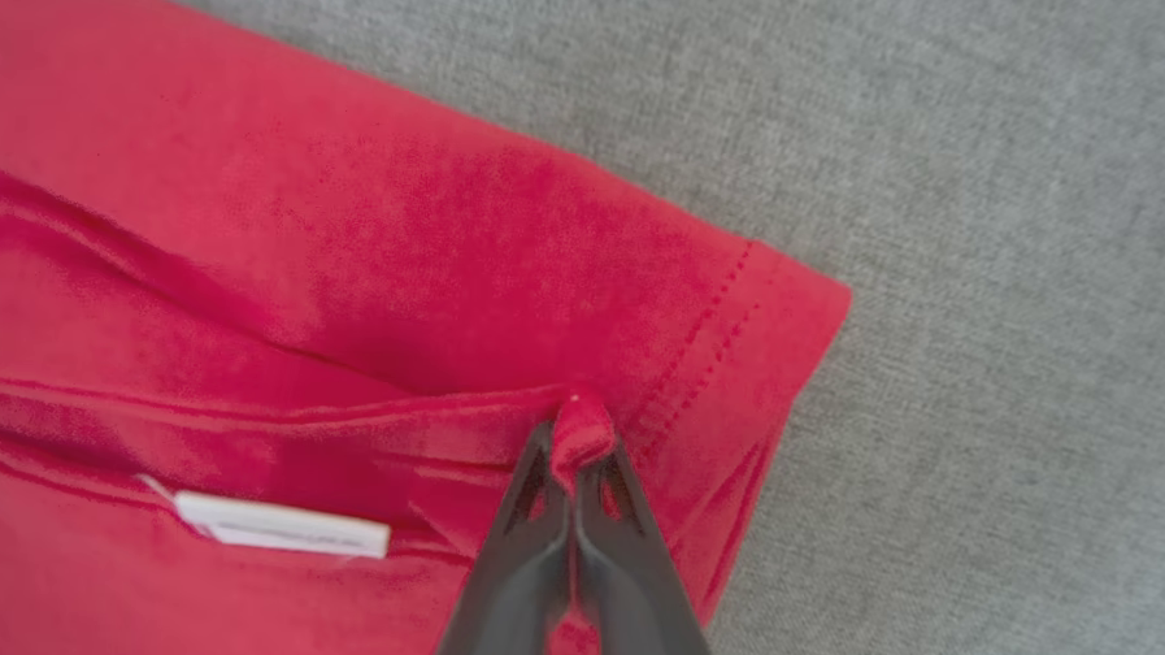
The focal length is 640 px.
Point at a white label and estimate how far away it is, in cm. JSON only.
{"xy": [283, 525], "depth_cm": 10.6}
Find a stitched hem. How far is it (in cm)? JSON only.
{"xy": [725, 320], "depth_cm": 9.5}
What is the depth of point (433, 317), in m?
0.098
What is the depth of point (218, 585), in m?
0.112
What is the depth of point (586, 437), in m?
0.089
